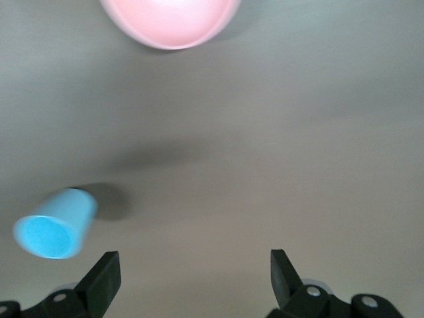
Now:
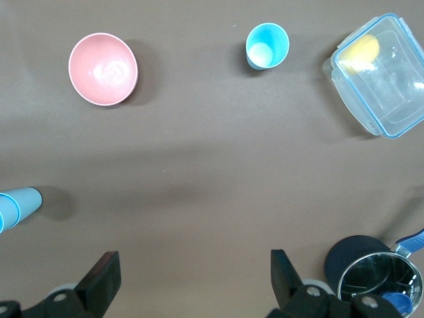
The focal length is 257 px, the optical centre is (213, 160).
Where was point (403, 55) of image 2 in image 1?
out of view
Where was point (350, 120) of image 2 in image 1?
out of view
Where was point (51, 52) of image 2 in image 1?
out of view
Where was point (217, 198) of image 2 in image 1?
[351, 176]
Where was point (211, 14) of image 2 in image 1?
out of view
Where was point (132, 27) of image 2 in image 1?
out of view
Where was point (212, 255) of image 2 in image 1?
[334, 244]
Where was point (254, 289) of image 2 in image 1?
[383, 274]
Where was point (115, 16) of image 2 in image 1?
out of view
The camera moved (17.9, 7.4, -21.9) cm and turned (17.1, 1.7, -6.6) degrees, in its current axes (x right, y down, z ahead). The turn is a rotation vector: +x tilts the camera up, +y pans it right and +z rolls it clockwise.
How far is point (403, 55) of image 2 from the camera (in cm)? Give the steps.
In image 1: out of view, so can't triangulate
Depth ~ 46.7 cm
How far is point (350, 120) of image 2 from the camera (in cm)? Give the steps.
In image 1: out of view, so can't triangulate
Depth ~ 54.5 cm
